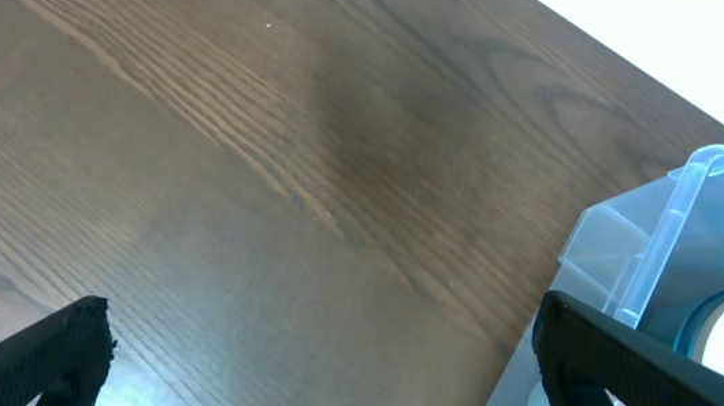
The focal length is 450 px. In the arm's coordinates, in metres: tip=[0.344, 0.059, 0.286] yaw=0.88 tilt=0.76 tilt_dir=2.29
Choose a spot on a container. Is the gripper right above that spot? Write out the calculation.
Container: pixel (656, 253)
Spot straight below the gripper: (258, 300)
Gap right in the picture: about 0.254 m
Gap up in the picture: about 0.031 m
Picture right, in the arm's axes = (cos(yaw), sin(yaw)) = (cos(0.88), sin(0.88)) = (0.637, 0.771)
Picture up, in the arm's axes = (-sin(yaw), cos(yaw)) = (-0.771, 0.637)
Move = gap right * picture right + gap up * picture up = 0.254 * (0.637, 0.771) + 0.031 * (-0.771, 0.637) = (0.138, 0.216) m
Goal = tip + move = (0.344, 0.059) + (0.138, 0.216) = (0.482, 0.275) m
Length of the move = sqrt(0.138^2 + 0.216^2) = 0.256 m
Lined up (within 0.02 m)? 0.256 >= 0.02, so no
